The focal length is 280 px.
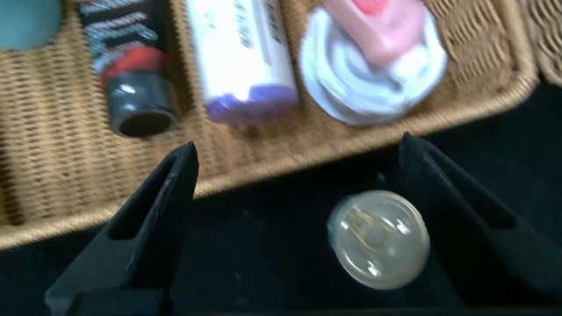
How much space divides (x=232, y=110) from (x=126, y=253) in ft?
0.435

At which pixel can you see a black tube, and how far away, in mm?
(132, 65), 188 mm

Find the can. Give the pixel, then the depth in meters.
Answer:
(378, 239), 0.198 meters

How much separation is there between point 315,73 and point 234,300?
0.188 m

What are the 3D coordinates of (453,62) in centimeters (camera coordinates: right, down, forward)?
(14.3, -7.6, 22.5)

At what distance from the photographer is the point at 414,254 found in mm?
196

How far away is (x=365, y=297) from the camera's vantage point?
8.96 inches

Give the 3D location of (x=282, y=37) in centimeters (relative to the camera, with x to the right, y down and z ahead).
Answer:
(0.5, -8.3, 19.5)

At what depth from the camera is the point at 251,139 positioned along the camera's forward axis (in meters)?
0.234

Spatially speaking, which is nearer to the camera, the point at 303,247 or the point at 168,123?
the point at 168,123

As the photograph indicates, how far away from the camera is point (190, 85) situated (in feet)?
0.776

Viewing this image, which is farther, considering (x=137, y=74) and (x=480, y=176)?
(x=480, y=176)

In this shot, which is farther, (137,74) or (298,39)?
(298,39)

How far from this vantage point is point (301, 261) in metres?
0.230

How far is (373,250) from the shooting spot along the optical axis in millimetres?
197

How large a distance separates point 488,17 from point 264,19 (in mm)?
152

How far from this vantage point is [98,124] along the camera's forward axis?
0.230 m

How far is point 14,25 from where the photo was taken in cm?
19.2

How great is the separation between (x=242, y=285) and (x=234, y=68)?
0.546 ft
